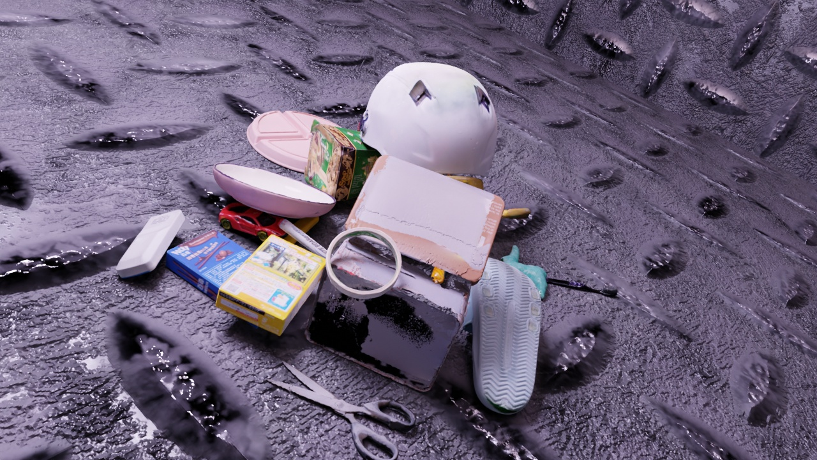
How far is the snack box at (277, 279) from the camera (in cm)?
73.7
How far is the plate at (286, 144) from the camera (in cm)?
115.3
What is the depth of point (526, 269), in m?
0.99
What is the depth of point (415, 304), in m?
0.66
